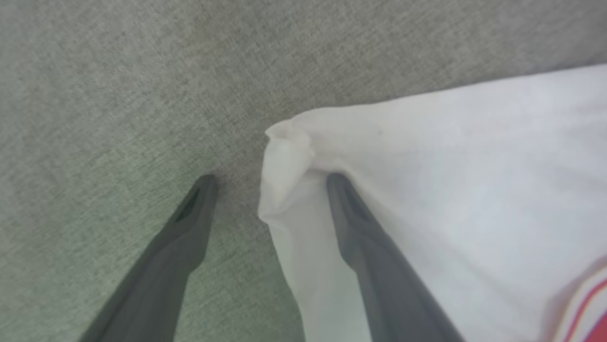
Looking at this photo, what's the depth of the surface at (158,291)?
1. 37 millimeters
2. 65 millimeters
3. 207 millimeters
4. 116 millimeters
2.
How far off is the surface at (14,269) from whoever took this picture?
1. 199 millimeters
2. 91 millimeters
2.
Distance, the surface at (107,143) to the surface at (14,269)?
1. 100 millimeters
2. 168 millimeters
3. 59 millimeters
3.
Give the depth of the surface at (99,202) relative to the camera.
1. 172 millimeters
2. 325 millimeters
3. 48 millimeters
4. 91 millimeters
4.
